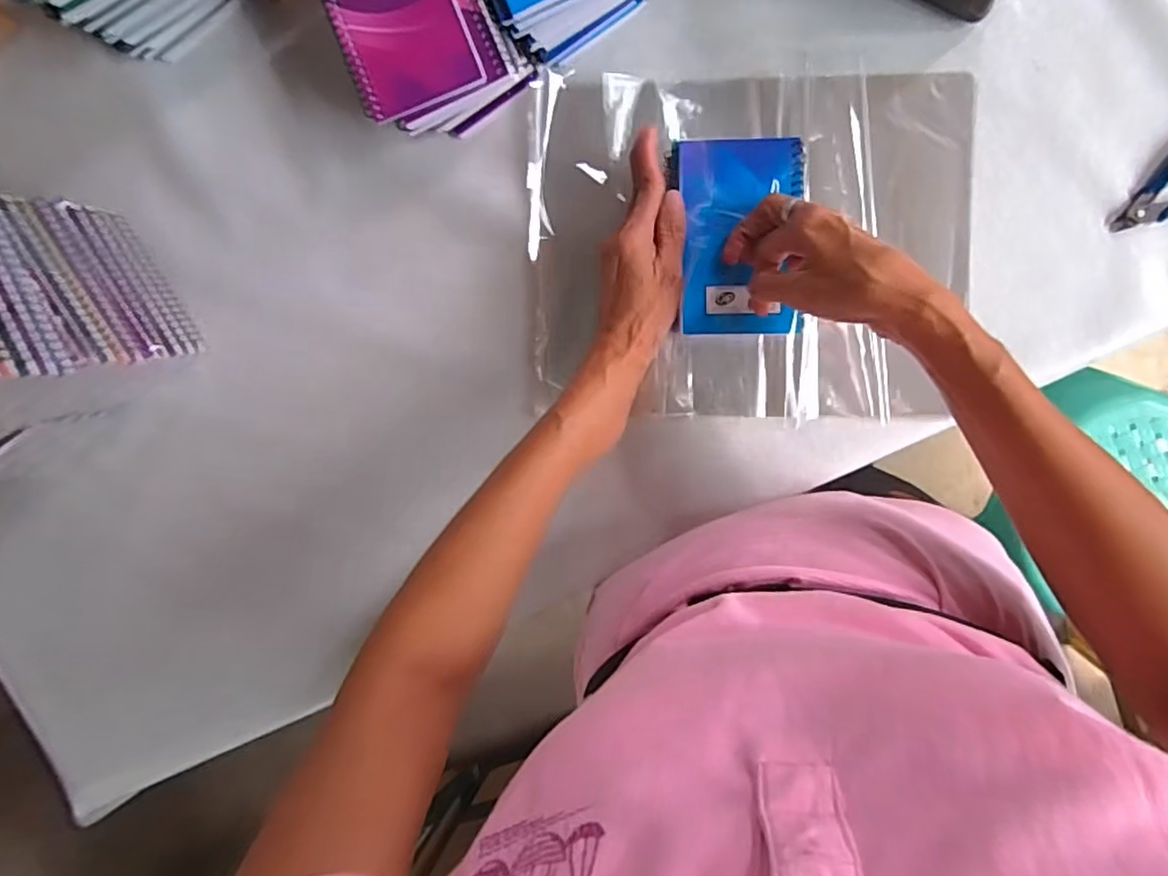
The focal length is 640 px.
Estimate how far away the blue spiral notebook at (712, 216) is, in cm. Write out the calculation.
Edge pixels: (736, 139), (736, 334)
Actual size ~ 13.4 cm
Size in pixels = 334 - 139 = 195 px
Distance = focal length * actual size / size in pixels = 640 * 13.4 / 195 = 44.0 cm
